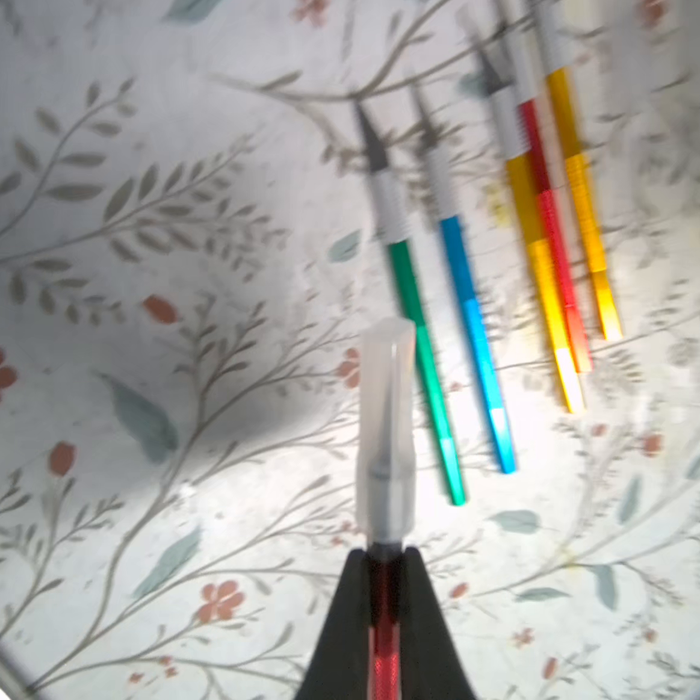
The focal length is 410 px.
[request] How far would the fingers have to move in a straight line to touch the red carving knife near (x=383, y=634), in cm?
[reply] 1.7 centimeters
